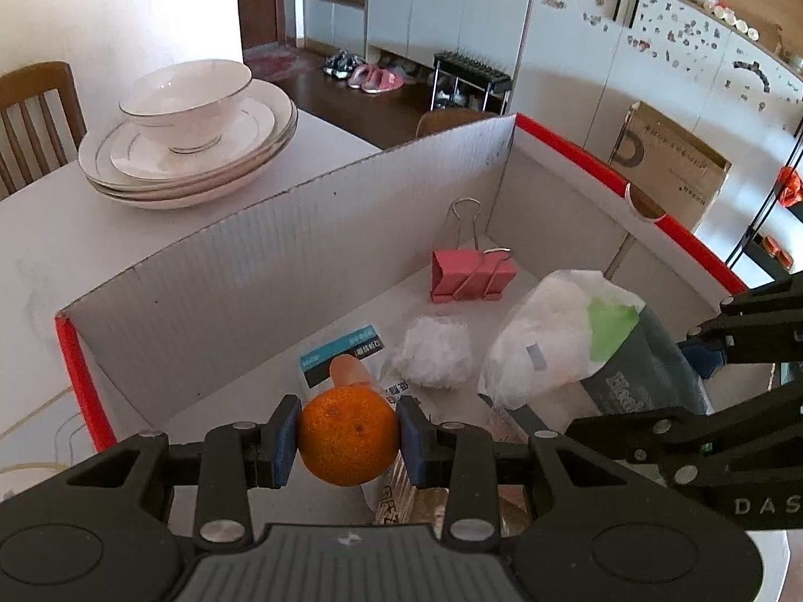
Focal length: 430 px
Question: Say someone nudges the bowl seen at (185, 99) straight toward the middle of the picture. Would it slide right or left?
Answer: right

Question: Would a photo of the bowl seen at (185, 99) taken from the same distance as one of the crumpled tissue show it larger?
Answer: yes

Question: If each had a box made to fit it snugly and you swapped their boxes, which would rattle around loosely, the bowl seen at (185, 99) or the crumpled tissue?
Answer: the crumpled tissue

